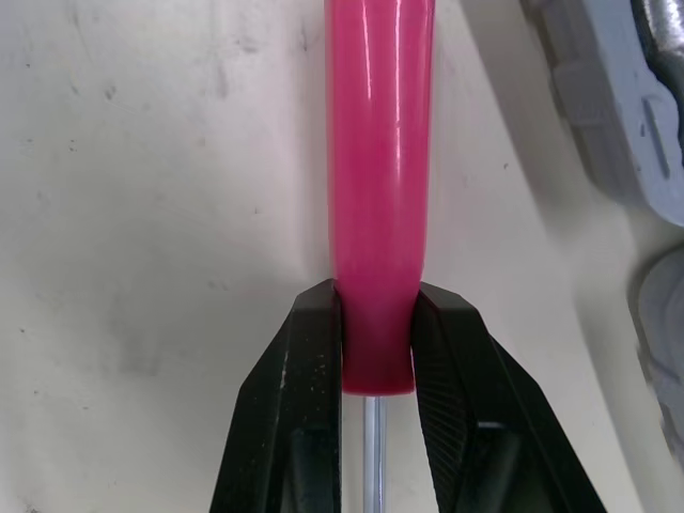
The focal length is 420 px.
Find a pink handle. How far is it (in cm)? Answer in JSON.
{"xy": [378, 37], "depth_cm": 7.2}
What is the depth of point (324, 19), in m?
0.084
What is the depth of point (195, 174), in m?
0.090
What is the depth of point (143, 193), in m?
0.091
